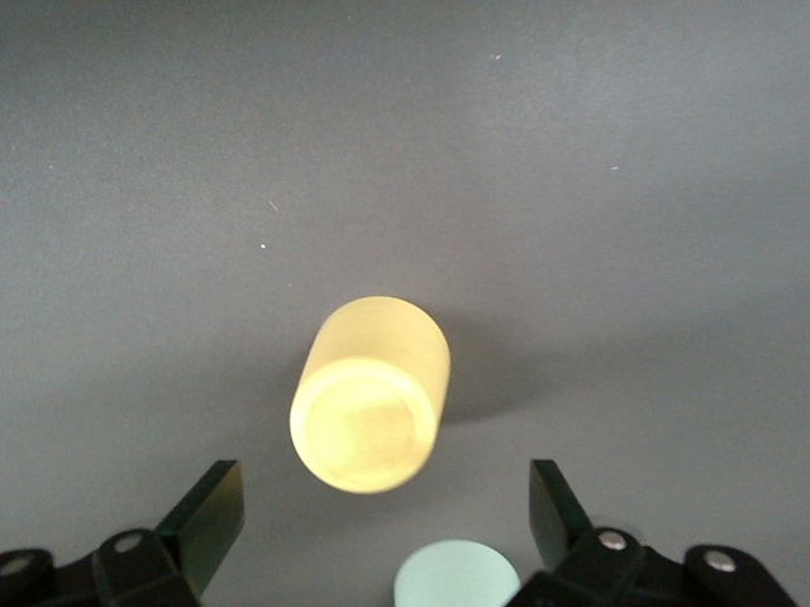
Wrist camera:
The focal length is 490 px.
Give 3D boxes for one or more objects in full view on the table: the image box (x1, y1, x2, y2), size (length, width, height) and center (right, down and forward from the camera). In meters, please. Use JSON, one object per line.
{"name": "yellow plastic cup", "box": [290, 296, 451, 493], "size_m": [0.065, 0.061, 0.083], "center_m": [-0.015, 0.033, 0.227]}

